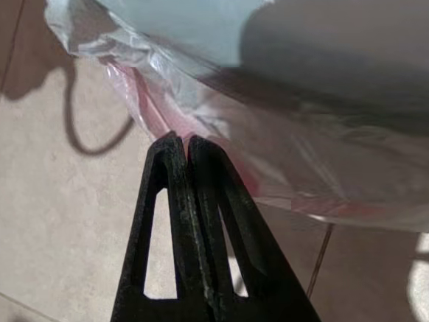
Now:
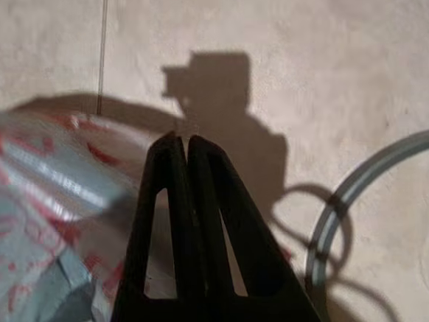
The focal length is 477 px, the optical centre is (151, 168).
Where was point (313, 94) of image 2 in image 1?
out of view
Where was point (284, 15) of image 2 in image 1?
out of view
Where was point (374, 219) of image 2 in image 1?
out of view
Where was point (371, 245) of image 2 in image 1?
out of view
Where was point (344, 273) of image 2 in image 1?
out of view
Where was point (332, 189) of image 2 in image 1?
out of view
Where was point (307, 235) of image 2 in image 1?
out of view
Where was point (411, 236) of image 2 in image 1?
out of view
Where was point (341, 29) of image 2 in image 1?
out of view
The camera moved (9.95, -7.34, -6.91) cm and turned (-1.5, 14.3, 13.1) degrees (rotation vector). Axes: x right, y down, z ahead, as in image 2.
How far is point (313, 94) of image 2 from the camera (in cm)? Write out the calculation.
Match in image 1: out of view, so can't triangulate
Estimated depth ~ 39.1 cm
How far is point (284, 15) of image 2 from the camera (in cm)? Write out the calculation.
Match in image 1: out of view, so can't triangulate
Estimated depth ~ 38.8 cm
